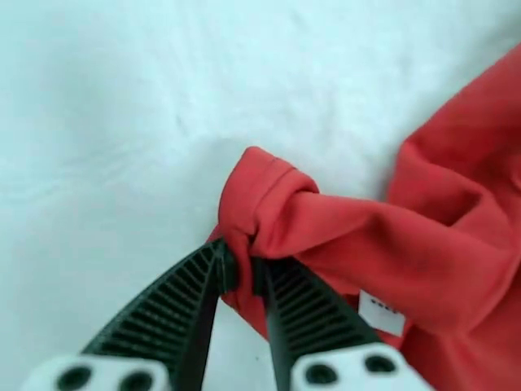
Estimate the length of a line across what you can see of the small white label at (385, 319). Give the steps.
Physical span ≈ 1.7 cm
Edges: (359, 303), (402, 330)
Apparent span = sqrt((402 - 359)^2 + (330 - 303)^2) = 51 px
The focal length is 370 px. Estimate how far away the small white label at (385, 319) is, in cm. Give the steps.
Distance from the camera = focal length * physical span / apparent span = 370 * 1.7 / 51 = 12.3 cm
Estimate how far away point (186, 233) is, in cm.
16.1
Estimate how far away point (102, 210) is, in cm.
17.0
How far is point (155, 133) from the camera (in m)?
0.159
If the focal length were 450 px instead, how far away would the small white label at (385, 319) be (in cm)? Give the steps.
Distance from the camera = focal length * physical span / apparent span = 450 * 1.7 / 51 = 15.0 cm
